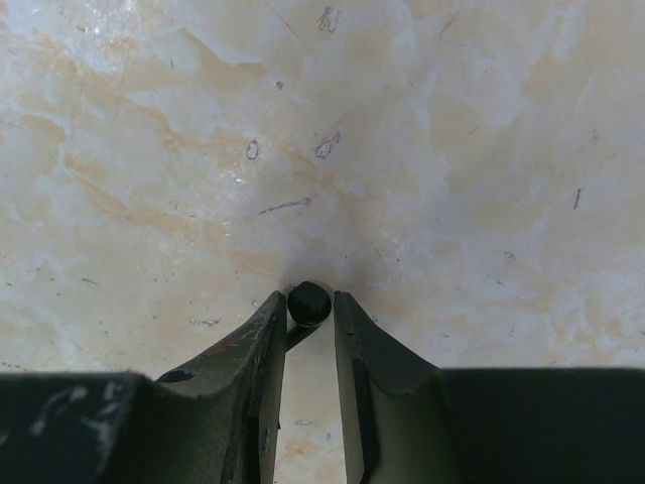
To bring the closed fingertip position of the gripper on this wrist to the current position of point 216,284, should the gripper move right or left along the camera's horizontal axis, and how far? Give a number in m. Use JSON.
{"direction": "left", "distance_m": 0.036}

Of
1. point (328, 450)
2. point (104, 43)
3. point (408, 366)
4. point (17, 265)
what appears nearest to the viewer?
point (408, 366)

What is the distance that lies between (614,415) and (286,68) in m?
0.123

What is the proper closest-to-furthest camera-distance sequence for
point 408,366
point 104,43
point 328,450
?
1. point 408,366
2. point 104,43
3. point 328,450

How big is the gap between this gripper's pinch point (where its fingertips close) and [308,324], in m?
0.010

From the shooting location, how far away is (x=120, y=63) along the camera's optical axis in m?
0.125

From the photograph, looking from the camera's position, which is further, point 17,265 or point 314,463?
point 314,463

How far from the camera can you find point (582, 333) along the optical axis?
0.157 m

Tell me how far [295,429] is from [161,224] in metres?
0.103

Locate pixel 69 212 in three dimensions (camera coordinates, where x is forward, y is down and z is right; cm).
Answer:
(14.0, -1.2, -9.0)

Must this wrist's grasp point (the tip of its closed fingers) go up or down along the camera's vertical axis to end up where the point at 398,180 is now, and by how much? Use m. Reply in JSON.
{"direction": "up", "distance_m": 0.042}

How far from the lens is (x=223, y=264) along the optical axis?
0.480 ft

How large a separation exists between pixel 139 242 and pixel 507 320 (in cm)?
14.3

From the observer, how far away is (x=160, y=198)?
0.138 meters

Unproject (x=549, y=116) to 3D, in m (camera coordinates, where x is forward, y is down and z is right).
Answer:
(0.131, -0.043, 0.076)

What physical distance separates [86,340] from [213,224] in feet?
0.239

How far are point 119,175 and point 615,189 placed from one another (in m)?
0.174

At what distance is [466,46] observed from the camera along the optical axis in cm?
12.4

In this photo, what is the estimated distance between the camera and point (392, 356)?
0.086 metres

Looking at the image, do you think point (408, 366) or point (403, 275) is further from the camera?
point (403, 275)

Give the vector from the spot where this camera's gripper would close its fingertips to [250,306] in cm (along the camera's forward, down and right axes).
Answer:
(0.3, 0.3, -2.4)

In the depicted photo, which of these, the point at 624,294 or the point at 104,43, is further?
the point at 624,294

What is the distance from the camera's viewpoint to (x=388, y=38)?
12.3cm

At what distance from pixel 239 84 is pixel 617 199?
0.138 m

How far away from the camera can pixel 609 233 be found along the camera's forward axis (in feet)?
0.472

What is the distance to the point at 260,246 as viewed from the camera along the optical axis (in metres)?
0.144

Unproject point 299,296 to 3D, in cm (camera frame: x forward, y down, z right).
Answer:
(14.9, 1.9, -0.8)
